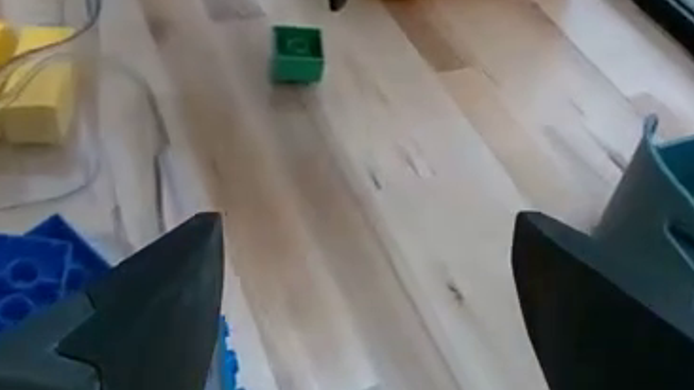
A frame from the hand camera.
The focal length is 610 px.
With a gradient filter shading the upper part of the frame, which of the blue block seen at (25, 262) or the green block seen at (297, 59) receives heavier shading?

the green block

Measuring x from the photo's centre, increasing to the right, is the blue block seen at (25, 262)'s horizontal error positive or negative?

negative

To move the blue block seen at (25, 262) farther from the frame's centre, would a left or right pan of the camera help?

right

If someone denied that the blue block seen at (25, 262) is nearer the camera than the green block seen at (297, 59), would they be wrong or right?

wrong

